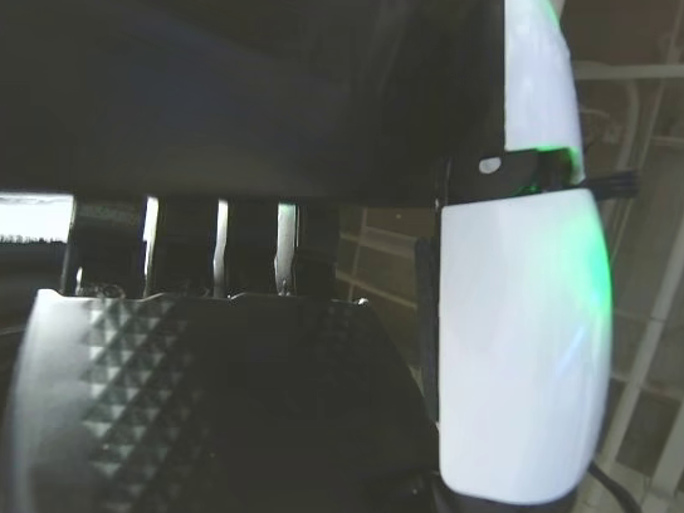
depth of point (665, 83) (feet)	6.2
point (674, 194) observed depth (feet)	6.1
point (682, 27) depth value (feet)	6.0
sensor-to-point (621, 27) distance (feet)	6.4
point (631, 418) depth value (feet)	6.3
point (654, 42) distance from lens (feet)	6.2
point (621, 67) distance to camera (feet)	6.5
